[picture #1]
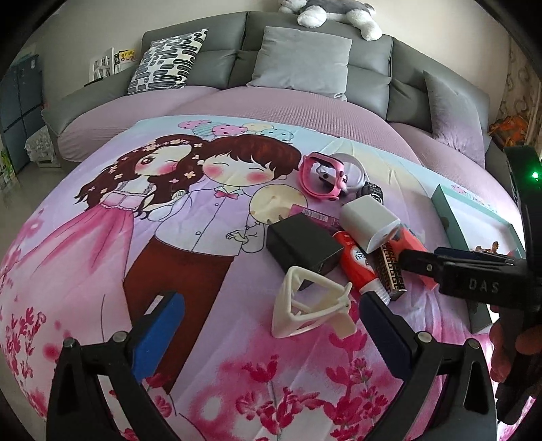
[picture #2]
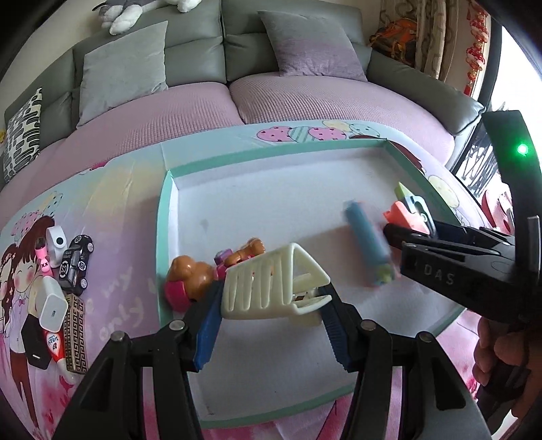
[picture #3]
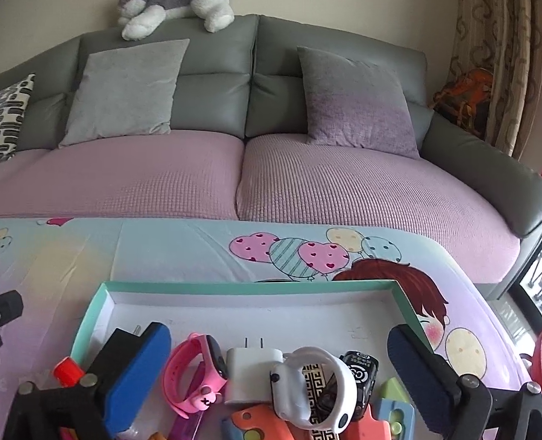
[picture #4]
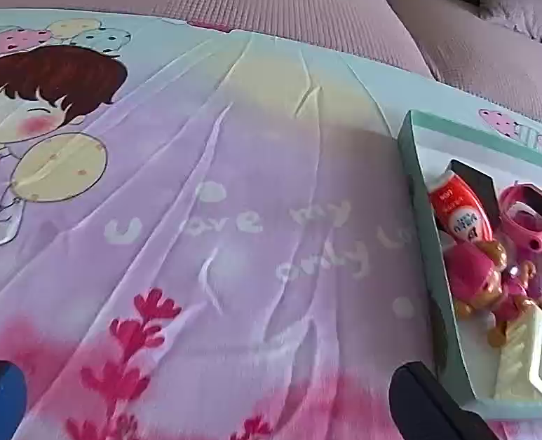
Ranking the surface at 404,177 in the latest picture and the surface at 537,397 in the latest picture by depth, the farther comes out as the surface at 404,177 in the latest picture.
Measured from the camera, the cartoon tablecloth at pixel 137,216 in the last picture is 0.238 m away.
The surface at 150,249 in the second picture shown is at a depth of 0.178 m.
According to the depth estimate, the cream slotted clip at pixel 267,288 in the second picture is 0.095 m from the camera.
